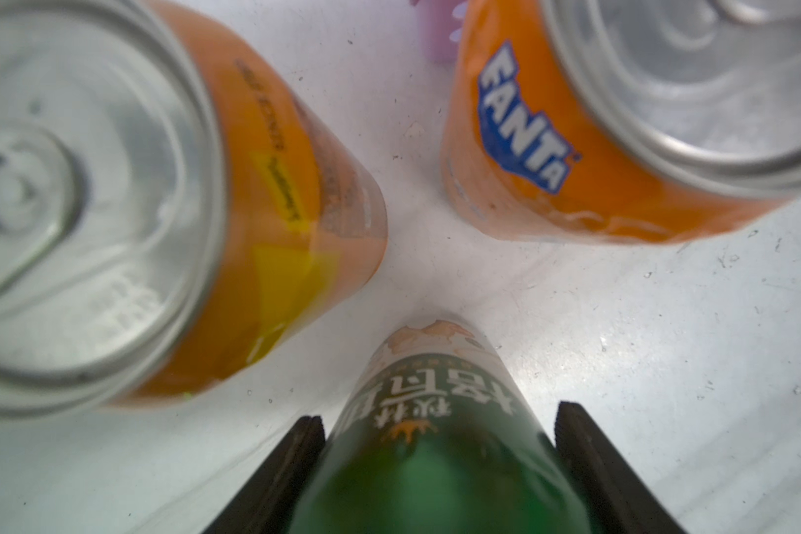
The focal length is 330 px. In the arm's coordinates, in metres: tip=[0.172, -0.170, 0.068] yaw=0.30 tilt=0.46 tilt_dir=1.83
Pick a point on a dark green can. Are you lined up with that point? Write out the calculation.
Dark green can: at (437, 383)
Spot straight below the gripper: (416, 356)
Error right in the picture: about 0.004 m
Error up in the picture: about 0.020 m, after correcting for the viewing angle (in raw pixels, the point is below the landing spot)
Picture right, in the arm's axes = (cos(yaw), sin(yaw)) = (cos(0.30), sin(0.30)) = (0.955, 0.296)
Picture up, in the arm's axes = (-sin(yaw), cos(yaw)) = (-0.296, 0.955)
Move = error right * picture right + error up * picture up = 0.004 * (0.955, 0.296) + 0.020 * (-0.296, 0.955) = (-0.002, 0.020) m
Goal = tip + move = (0.172, -0.170) + (-0.002, 0.020) = (0.170, -0.150) m
Length of the move = sqrt((-0.002)^2 + 0.020^2) = 0.02010 m
Lined up (within 0.02 m)? 0.02010 >= 0.02, so no
